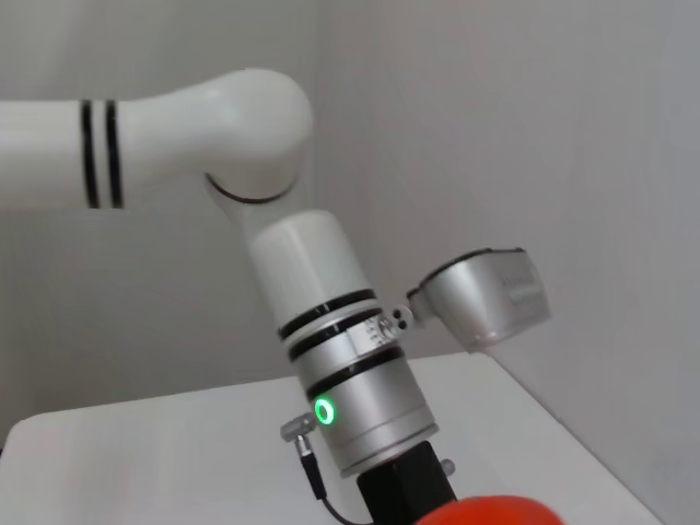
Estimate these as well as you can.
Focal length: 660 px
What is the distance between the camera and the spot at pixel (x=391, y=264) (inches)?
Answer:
45.3 in
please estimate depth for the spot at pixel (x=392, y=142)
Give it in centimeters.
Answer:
106.8 cm
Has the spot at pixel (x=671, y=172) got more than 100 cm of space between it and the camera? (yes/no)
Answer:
no
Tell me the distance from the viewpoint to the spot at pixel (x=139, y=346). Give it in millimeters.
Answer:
1456 mm
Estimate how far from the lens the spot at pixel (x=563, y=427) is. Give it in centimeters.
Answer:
75.2 cm
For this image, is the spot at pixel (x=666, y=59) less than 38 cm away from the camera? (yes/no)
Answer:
no
